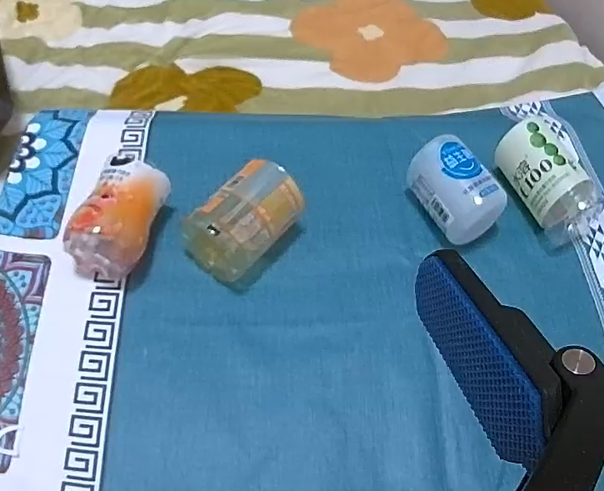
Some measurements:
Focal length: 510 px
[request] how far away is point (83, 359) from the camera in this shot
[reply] about 33.6 cm
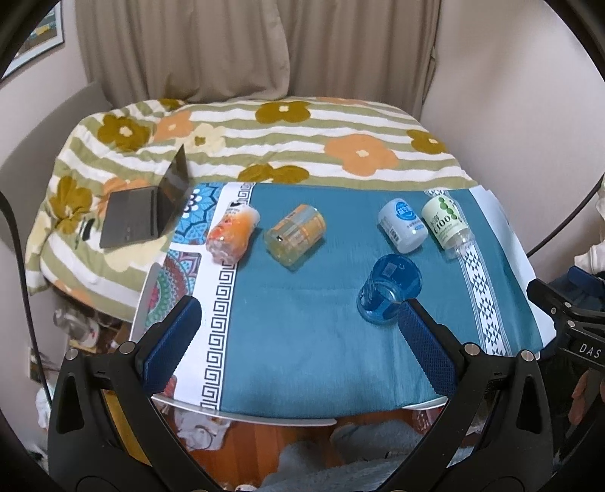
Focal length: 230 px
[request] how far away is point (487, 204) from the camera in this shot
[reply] about 42.6 cm
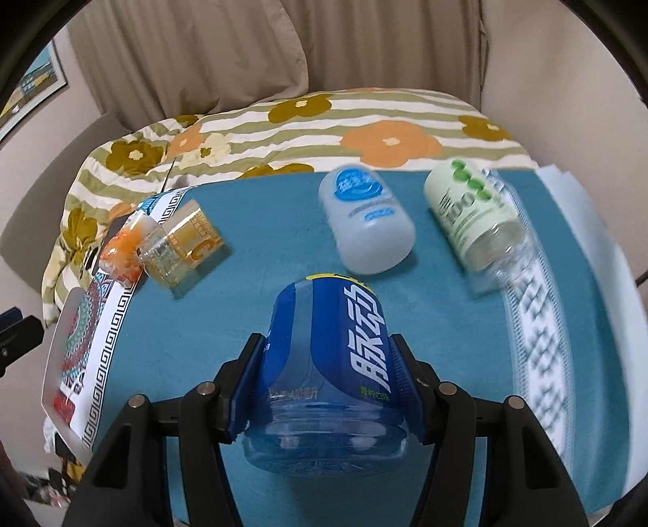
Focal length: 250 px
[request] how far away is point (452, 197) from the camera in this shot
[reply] about 17.1 cm
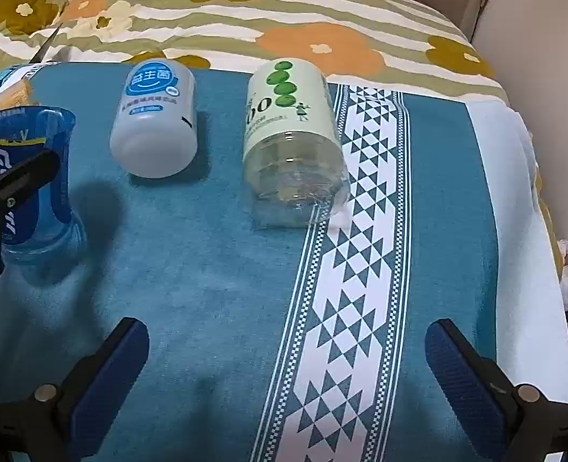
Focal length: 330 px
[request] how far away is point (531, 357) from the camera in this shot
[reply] about 12.2 cm
